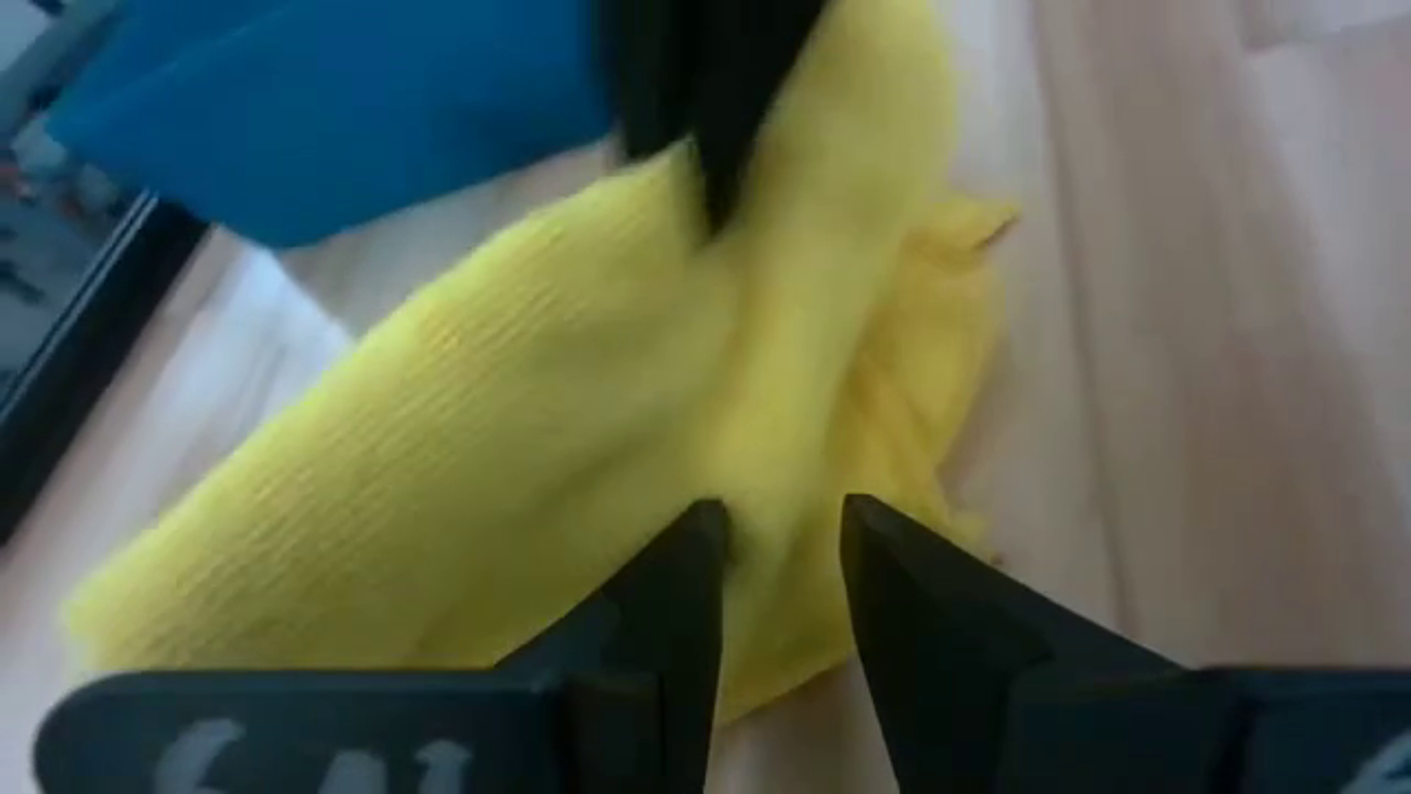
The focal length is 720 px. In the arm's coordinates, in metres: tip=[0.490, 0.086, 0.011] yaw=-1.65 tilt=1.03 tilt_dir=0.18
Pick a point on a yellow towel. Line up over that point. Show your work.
Yellow towel: pixel (777, 451)
Spot straight below the gripper: (778, 528)
Offset right in the image ~ 0.003 m
Offset up in the image ~ 0.007 m
Image right, in the arm's axes = (cos(yaw), sin(yaw)) = (cos(-1.65), sin(-1.65)) = (-0.079, -0.997)
Image up, in the arm's axes = (-sin(yaw), cos(yaw)) = (0.997, -0.079)
Move = offset right * image right + offset up * image up = 0.003 * (-0.079, -0.997) + 0.007 * (0.997, -0.079) = (0.007, -0.004) m
New position = tip + move = (0.490, 0.086) + (0.007, -0.004) = (0.497, 0.082) m
Distance to move = sqrt(0.007**2 + (-0.004)**2) = 0.008 m
Lined up before moving (within 0.02 m)? 0.008 < 0.02, so yes
